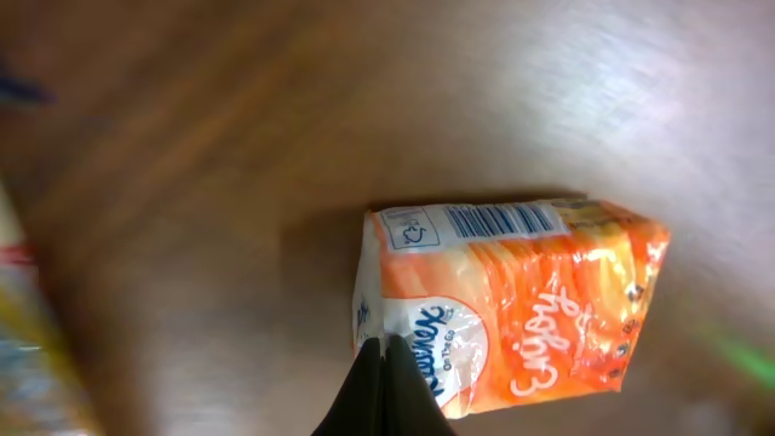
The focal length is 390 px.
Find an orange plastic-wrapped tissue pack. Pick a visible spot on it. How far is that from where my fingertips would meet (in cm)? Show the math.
Where the fingertips would meet: pixel (384, 358), depth: about 9.5 cm
Orange plastic-wrapped tissue pack: pixel (546, 303), depth: about 9.5 cm
Ahead = object depth - fingertip depth = 9.5 - 9.5 = 0.0 cm
Right of the fingertips: about 3.9 cm
Down from the fingertips: about -1.3 cm
Distance = sqrt(ahead^2 + right^2 + down^2) = sqrt(0.0^2 + 3.9^2 + (-1.3)^2) = 4.1 cm
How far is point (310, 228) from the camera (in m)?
0.102
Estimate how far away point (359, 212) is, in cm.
10.3
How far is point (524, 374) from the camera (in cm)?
9.9
